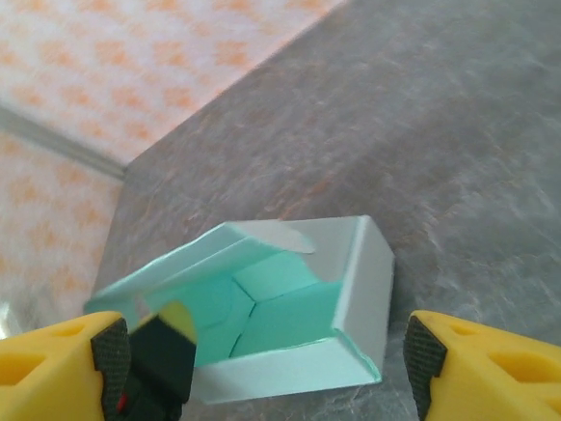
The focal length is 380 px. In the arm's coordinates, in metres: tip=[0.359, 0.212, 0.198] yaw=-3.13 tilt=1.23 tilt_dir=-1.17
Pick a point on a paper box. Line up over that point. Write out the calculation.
Paper box: pixel (286, 297)
Going straight down, the gripper lands at: (517, 389)
Error right in the image ≈ -0.152 m
Error up in the image ≈ 0.083 m
Image right, in the arm's axes = (cos(yaw), sin(yaw)) = (cos(-3.13), sin(-3.13)) = (-1.000, -0.012)
Image up, in the arm's axes = (-sin(yaw), cos(yaw)) = (0.012, -1.000)
Move = error right * image right + error up * image up = -0.152 * (-1.000, -0.012) + 0.083 * (0.012, -1.000) = (0.153, -0.081) m
Target = tip + move = (0.359, 0.212) + (0.153, -0.081) = (0.512, 0.131) m
Distance to move = sqrt(0.153^2 + (-0.081)^2) = 0.173 m
Lined up before moving (within 0.02 m)? 0.173 >= 0.02, so no
